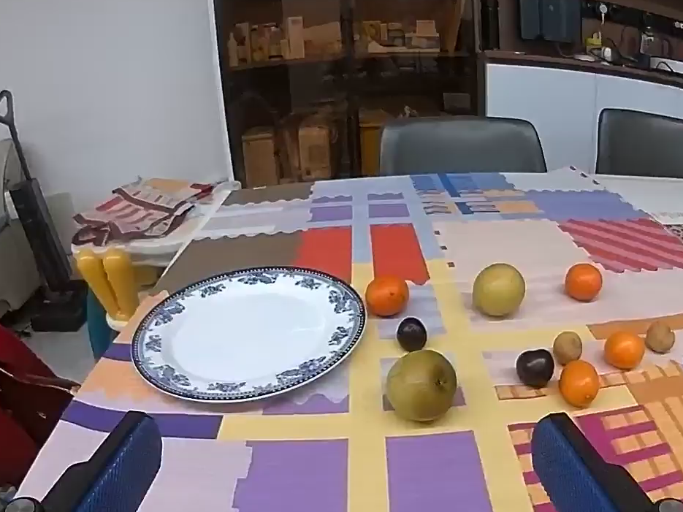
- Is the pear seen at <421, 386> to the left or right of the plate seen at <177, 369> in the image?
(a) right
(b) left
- (a) right
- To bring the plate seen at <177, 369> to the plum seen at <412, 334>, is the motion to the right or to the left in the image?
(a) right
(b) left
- (a) right
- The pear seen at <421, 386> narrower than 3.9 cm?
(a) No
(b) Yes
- (a) No
